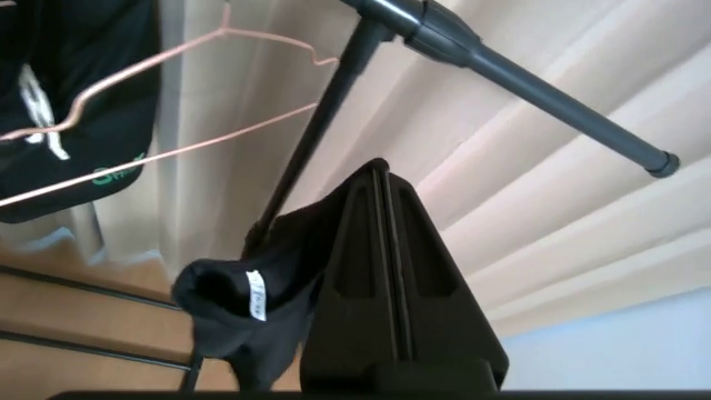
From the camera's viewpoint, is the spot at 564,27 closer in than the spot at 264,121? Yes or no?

Yes.

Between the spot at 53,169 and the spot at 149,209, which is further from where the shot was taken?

spot at 149,209

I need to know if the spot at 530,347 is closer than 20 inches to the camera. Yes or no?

No.

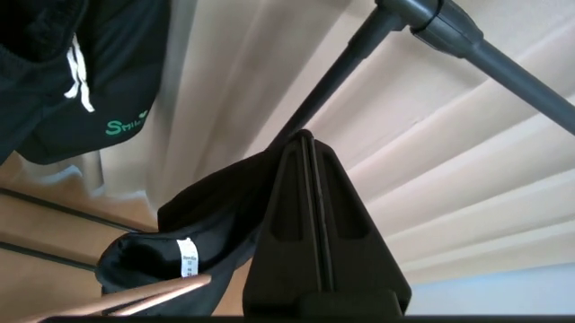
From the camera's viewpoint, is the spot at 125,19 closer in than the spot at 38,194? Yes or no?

Yes.

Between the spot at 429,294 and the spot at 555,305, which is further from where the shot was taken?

spot at 429,294

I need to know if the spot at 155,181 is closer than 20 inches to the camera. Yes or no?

No.

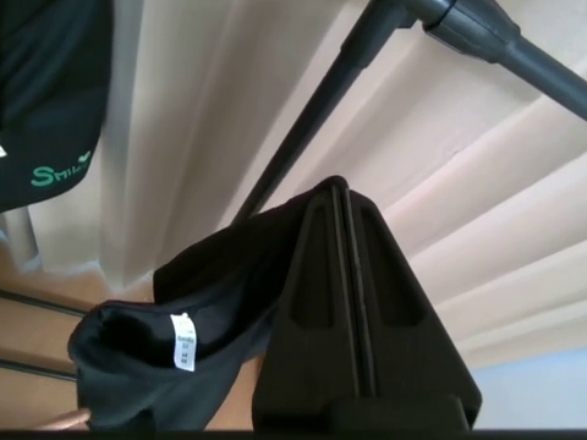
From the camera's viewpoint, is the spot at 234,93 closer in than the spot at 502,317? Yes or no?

Yes.

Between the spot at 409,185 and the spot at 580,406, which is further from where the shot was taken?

spot at 580,406

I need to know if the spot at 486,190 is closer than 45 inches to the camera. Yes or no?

Yes.

